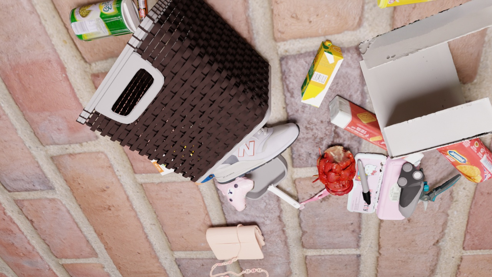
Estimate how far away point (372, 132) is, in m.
0.76
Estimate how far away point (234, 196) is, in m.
0.89
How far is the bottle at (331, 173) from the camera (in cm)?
85.1
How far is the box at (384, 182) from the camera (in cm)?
89.4
